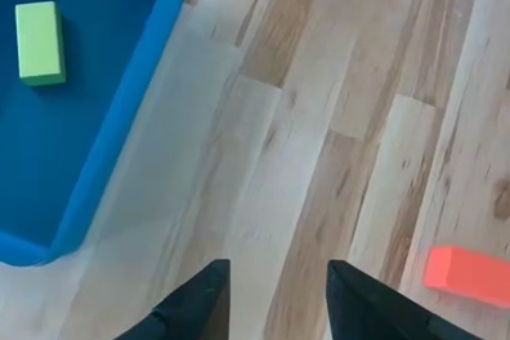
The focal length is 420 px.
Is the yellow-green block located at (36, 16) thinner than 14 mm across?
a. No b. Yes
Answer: a. No
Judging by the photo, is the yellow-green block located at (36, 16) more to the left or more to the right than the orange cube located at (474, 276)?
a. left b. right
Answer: a. left
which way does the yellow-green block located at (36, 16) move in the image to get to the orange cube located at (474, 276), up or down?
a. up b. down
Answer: b. down
